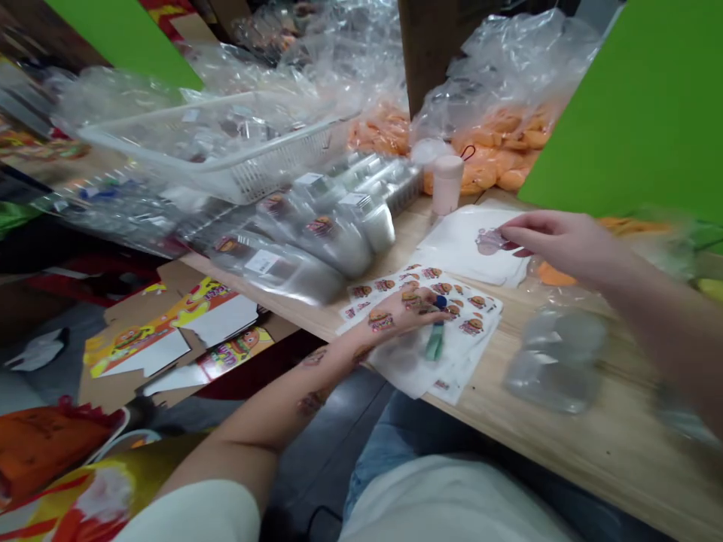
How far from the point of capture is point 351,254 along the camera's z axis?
1.413 feet

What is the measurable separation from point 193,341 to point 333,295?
0.379 metres

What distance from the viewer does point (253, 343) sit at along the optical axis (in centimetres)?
58.3

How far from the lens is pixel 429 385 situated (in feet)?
1.137

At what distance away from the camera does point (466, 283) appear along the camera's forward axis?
42.9 cm

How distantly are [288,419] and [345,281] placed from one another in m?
0.275

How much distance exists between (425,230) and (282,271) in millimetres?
341

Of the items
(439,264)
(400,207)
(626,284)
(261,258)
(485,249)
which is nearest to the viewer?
(626,284)

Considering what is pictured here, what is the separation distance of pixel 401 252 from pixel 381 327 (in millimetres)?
267

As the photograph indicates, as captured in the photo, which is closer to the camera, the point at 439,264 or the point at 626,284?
the point at 626,284

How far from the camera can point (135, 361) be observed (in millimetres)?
607

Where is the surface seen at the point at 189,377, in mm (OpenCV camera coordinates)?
(-365, 304, 571)

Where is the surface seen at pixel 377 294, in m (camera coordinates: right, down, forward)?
(0.032, 0.060, 0.453)

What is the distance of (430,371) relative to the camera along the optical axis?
0.356 m

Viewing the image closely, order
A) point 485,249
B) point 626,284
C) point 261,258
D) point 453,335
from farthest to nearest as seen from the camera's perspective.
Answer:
point 453,335, point 261,258, point 485,249, point 626,284

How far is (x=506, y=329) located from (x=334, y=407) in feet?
3.126

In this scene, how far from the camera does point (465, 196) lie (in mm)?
549

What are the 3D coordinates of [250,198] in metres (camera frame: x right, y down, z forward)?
(-0.220, -0.196, 0.513)

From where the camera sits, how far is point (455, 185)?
466 mm

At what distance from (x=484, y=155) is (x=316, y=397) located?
0.673 metres

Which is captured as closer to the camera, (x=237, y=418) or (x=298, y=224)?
(x=237, y=418)

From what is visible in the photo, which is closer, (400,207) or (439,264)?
(439,264)

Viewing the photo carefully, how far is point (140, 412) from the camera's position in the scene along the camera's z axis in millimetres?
1271
